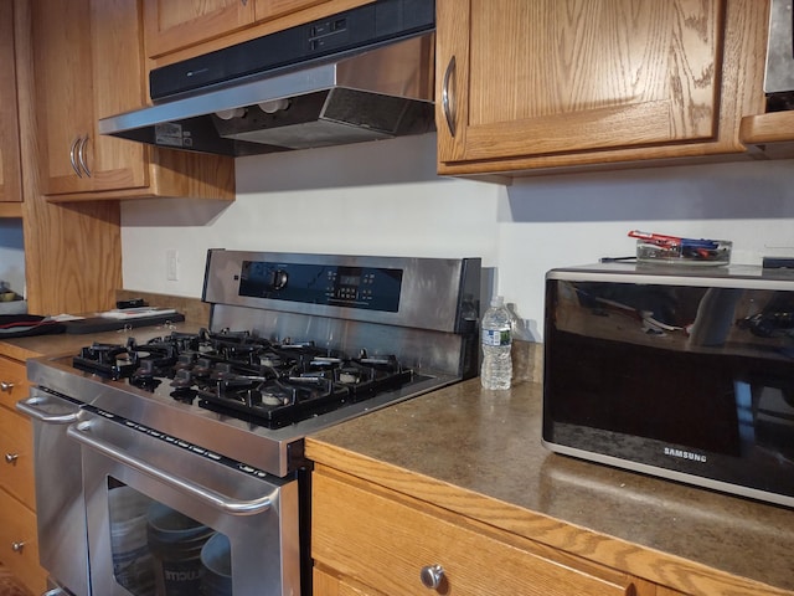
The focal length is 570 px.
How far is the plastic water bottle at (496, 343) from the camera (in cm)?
121.3
